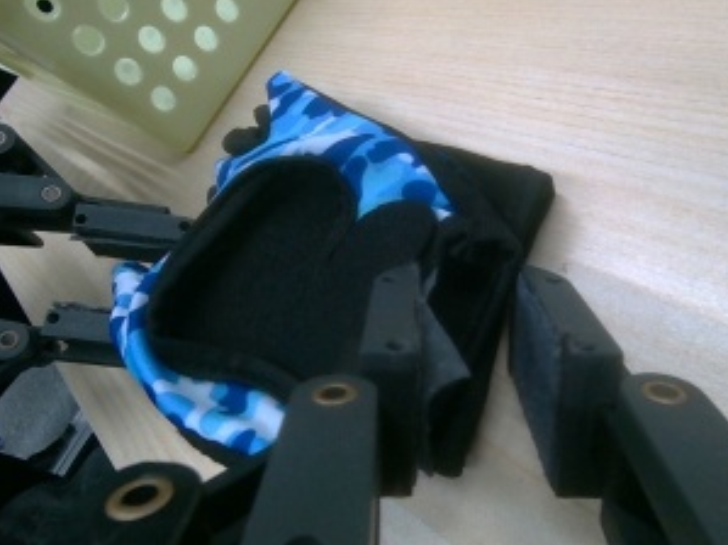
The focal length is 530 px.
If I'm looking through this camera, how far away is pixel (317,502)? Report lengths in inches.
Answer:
2.0 in
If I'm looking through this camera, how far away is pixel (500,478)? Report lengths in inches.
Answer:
4.0 in
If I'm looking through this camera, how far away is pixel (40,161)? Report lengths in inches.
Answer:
6.7 in
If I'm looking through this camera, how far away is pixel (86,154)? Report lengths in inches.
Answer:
12.0 in
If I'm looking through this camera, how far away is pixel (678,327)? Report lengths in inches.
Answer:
3.7 in
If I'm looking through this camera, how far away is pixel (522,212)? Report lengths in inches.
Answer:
4.1 in
